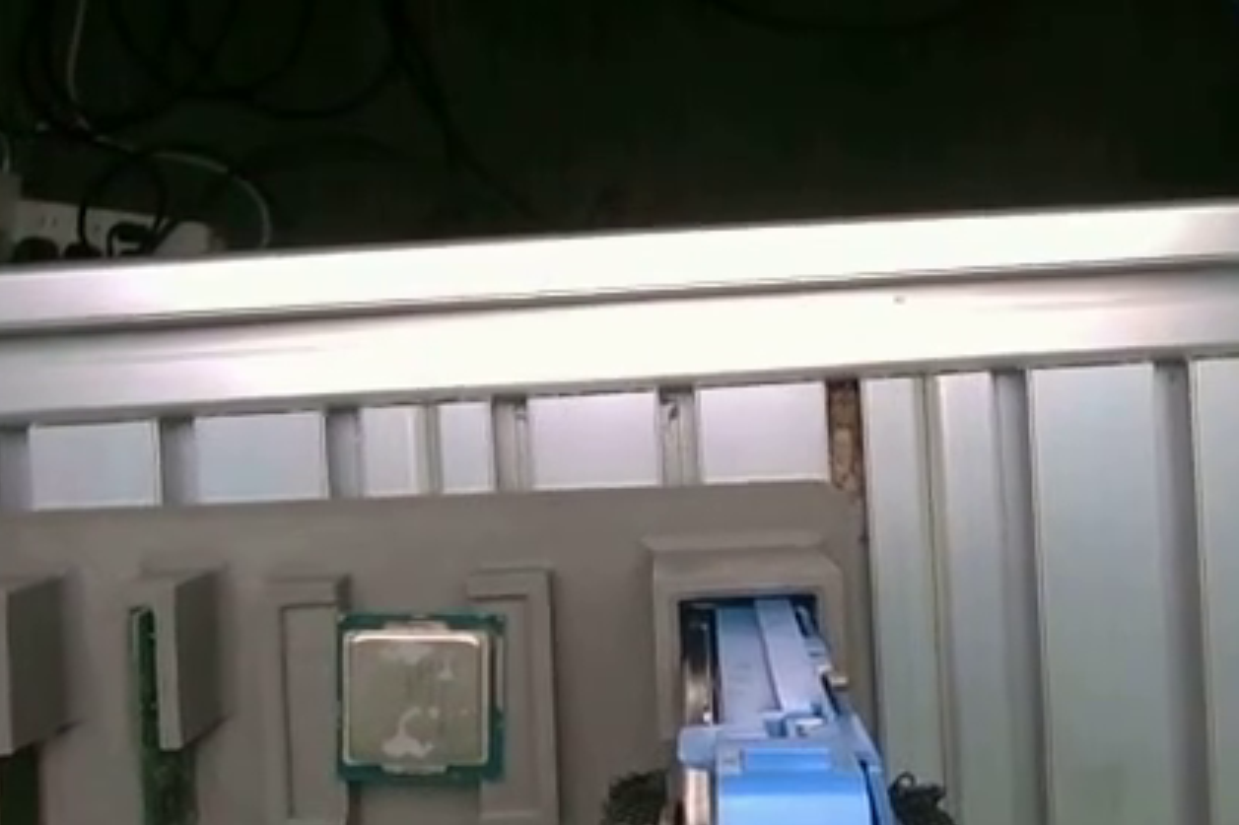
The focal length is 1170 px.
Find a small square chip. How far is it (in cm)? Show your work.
Position in the image: (421, 717)
Edge pixels: (421, 619), (421, 779)
Size in the image = 779 - 619 = 160 px
Actual size: about 3.6 cm
Depth = focal length * actual size / size in the image = 1170 * 3.6 / 160 = 26.3 cm
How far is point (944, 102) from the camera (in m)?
1.109
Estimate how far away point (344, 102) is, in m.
1.093
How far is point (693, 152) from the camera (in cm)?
110.0
